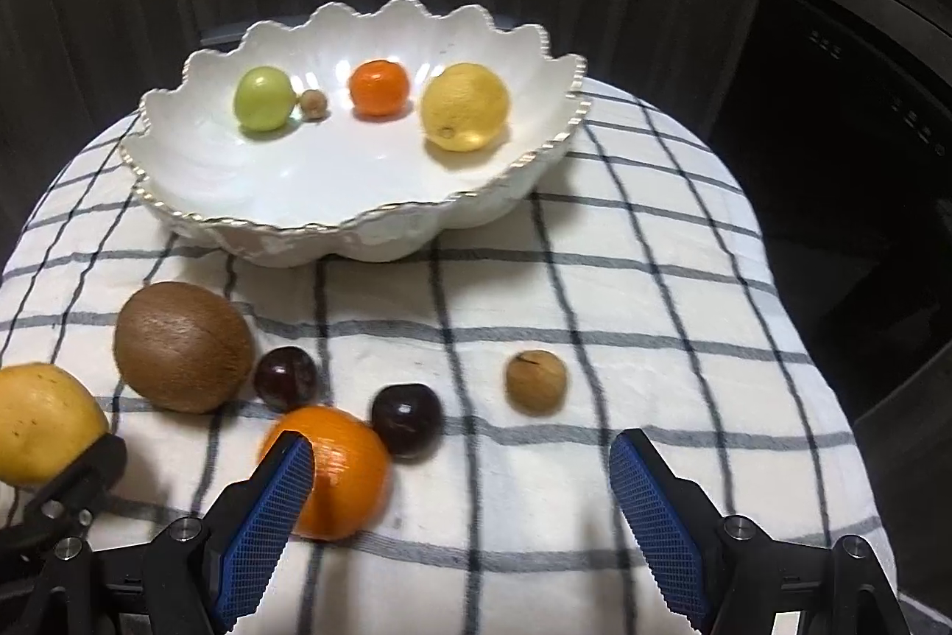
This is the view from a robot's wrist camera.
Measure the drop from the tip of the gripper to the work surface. Roughly 4.8 cm.
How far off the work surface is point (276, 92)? Roughly 4.2 cm.
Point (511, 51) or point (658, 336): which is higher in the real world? Point (511, 51).
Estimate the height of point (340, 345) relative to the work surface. Roughly 0.0 cm.
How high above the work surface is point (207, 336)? Roughly 3.8 cm.
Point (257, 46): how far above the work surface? Roughly 5.6 cm.
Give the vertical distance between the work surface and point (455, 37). Roughly 4.8 cm.
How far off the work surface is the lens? Roughly 17.3 cm.
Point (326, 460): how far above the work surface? Roughly 3.3 cm.
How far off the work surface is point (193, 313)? Roughly 4.2 cm.
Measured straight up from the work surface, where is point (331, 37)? Roughly 4.9 cm.
